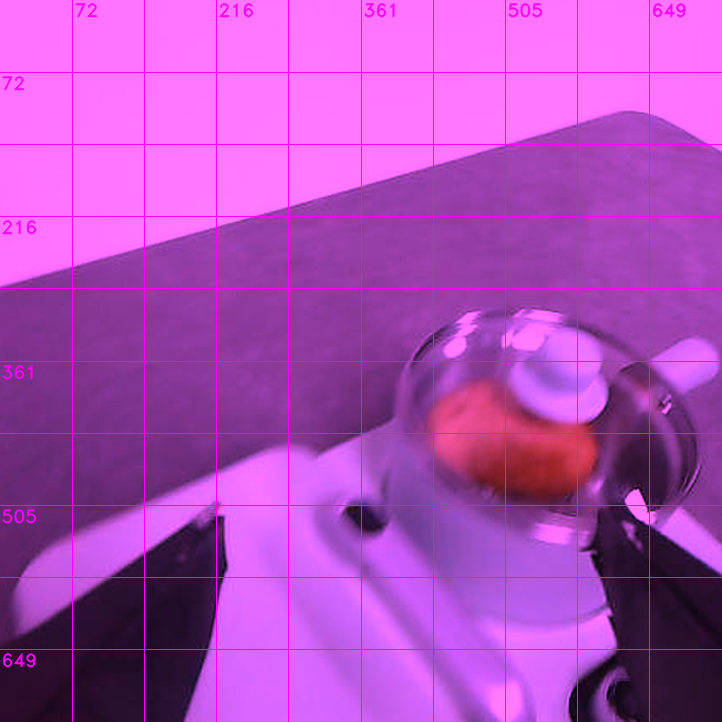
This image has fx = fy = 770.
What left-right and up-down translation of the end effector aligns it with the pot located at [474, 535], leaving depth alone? That's 0.029 metres right and 0.147 metres down.
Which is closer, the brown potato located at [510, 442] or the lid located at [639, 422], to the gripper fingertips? Looks like the brown potato.
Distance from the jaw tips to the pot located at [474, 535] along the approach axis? The pot located at [474, 535] is 0.216 metres ahead.
